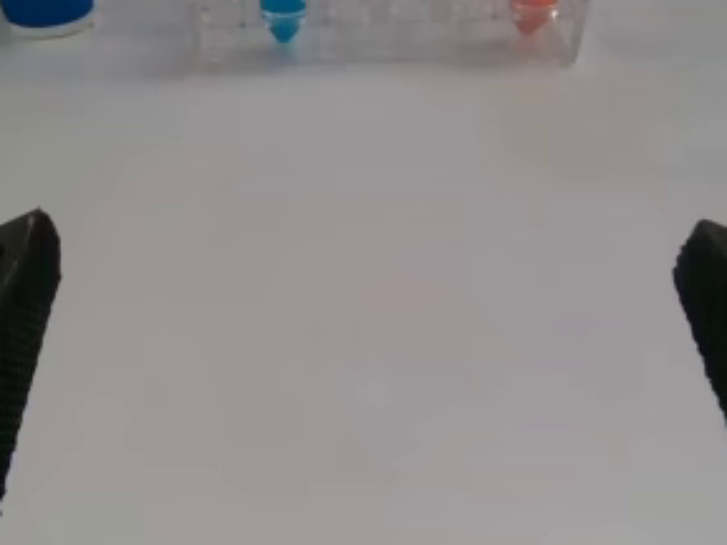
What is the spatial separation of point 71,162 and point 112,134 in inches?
1.20

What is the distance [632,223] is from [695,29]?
0.735 feet

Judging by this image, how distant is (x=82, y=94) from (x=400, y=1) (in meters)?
0.191

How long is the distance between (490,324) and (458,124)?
15.1cm

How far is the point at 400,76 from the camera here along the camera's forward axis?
0.480m

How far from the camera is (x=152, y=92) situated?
1.510 ft

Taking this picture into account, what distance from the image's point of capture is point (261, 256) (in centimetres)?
35.4

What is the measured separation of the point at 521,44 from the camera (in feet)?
1.626

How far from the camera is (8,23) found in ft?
1.685

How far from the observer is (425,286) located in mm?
342

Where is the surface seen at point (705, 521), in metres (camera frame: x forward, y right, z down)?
(0.263, 0.106, 0.077)

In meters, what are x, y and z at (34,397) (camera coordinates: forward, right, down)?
(0.287, -0.120, 0.045)

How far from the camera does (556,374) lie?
0.307 meters

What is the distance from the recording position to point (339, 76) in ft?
1.561

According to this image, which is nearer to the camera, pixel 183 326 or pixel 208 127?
pixel 183 326

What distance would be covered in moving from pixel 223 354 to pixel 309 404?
0.041 metres

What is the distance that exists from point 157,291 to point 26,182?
112mm

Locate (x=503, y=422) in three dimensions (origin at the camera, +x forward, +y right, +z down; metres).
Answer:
(0.289, 0.048, 0.052)

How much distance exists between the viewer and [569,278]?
1.143 ft

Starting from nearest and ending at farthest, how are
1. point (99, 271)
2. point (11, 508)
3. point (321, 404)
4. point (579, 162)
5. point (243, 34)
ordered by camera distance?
point (11, 508) → point (321, 404) → point (99, 271) → point (579, 162) → point (243, 34)

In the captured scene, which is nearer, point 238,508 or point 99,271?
point 238,508

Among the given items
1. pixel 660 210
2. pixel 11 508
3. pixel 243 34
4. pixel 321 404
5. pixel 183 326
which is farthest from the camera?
pixel 243 34

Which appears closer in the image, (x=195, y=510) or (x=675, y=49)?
(x=195, y=510)
